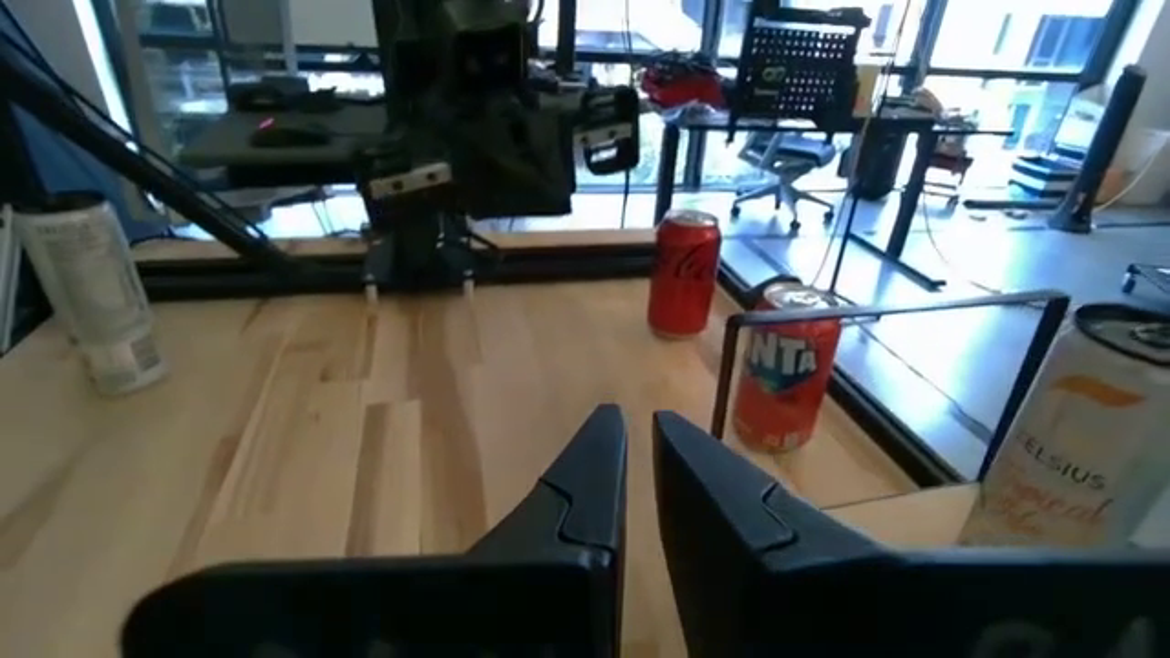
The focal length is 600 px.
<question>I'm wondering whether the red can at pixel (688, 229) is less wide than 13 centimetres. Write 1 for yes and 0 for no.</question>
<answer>1</answer>
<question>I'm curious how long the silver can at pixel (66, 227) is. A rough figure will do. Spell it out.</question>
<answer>sixteen centimetres</answer>
